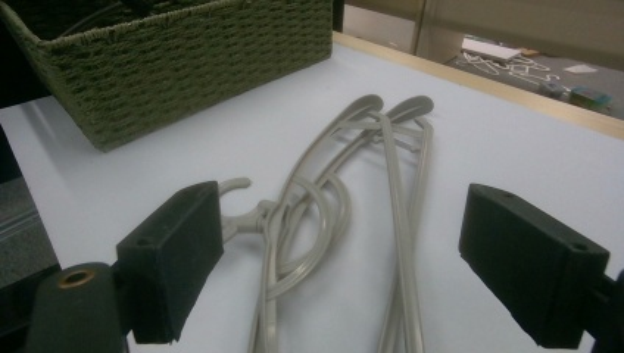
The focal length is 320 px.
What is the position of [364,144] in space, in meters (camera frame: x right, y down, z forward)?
(0.059, -0.035, 0.359)

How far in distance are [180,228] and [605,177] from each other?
1.311 feet

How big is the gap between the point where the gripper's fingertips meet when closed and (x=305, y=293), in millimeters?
142

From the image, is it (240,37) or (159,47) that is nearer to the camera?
(159,47)

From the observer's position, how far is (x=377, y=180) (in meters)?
0.316

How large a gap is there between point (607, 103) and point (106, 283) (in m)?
2.176

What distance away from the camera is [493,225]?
8.7cm

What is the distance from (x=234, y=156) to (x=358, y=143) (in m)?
0.135

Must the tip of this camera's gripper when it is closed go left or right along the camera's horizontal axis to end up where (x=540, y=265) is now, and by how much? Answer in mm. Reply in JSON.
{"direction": "right", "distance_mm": 43}

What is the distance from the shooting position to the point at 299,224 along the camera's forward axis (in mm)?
276

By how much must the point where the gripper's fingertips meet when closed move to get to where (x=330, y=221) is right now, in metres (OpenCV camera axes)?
(0.007, 0.030, 0.148)

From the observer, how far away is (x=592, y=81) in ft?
6.106

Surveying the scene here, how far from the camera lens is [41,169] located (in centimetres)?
33.4

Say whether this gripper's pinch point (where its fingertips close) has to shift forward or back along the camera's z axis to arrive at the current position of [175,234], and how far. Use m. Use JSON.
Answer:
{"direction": "back", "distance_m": 0.041}

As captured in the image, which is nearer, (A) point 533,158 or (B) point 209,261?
(B) point 209,261

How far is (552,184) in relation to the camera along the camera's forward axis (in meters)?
0.307

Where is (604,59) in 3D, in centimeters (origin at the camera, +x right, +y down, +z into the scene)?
(118.3, -47.3, 128.8)

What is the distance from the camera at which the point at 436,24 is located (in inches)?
67.61

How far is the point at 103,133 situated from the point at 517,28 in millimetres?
1726

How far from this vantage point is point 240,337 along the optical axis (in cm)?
20.8

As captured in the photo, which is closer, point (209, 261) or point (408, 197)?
point (209, 261)

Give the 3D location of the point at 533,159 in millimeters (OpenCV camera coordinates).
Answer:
(234, -18, 336)

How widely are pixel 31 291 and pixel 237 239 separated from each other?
0.234 metres

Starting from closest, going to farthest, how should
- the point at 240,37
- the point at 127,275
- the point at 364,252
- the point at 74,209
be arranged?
the point at 127,275 → the point at 364,252 → the point at 74,209 → the point at 240,37

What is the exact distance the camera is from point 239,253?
0.256 m

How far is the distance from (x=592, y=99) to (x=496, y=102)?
1.668m

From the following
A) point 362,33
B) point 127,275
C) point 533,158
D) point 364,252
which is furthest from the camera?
point 362,33
